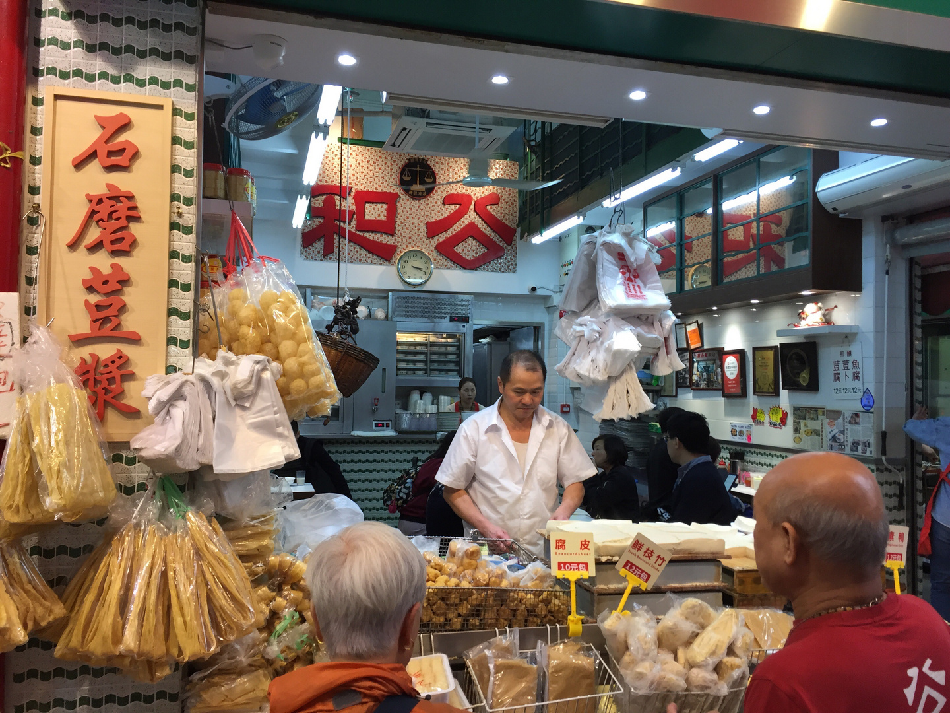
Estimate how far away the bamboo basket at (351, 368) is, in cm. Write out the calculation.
Edge pixels: (320, 331), (347, 397)
Actual size ≈ 33.2 cm
Apparent size = √((347 − 320)² + (397 − 331)²) = 71 px
Focal length ≈ 680 px
Distance from the camera = focal length × actual size / apparent size = 680 × 33.2 / 71 = 318.0 cm
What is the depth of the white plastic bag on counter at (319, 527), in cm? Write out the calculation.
Edge pixels: (280, 550), (357, 504)
Actual size ≈ 40.6 cm
Apparent size = √((357 − 280)² + (550 − 504)²) = 90 px
Distance from the camera = focal length × actual size / apparent size = 680 × 40.6 / 90 = 306.8 cm
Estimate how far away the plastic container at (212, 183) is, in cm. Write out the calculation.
Edge pixels: (214, 163), (214, 198)
Actual size ≈ 16.3 cm
Apparent size = 198 − 163 = 35 px
Distance from the camera = focal length × actual size / apparent size = 680 × 16.3 / 35 = 316.7 cm
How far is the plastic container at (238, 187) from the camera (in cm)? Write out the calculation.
Edge pixels: (240, 168), (240, 201)
Actual size ≈ 15.8 cm
Apparent size = 201 − 168 = 33 px
Distance from the camera = focal length × actual size / apparent size = 680 × 15.8 / 33 = 325.6 cm
